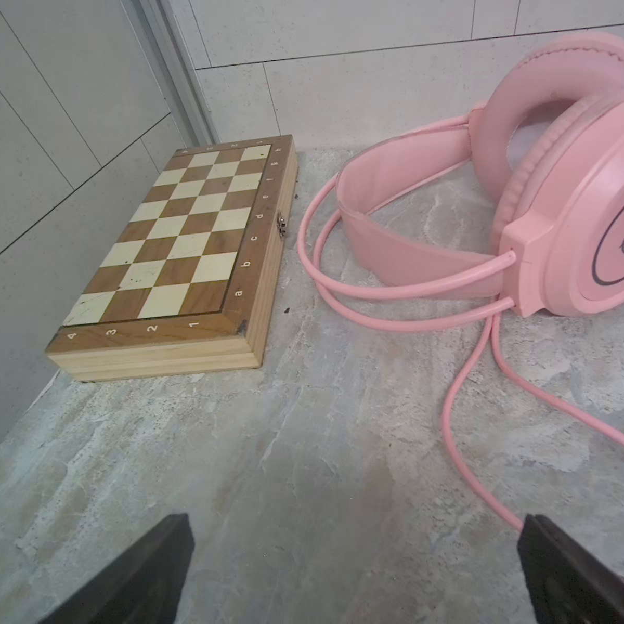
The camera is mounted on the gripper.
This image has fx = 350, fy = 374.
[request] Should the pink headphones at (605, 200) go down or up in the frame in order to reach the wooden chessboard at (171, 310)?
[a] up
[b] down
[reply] b
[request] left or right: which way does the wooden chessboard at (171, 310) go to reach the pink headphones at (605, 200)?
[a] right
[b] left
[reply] a
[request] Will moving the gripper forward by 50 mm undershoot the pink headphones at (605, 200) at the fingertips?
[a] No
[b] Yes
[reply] b
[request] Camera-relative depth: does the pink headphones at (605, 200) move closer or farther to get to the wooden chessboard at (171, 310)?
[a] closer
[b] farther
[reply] b
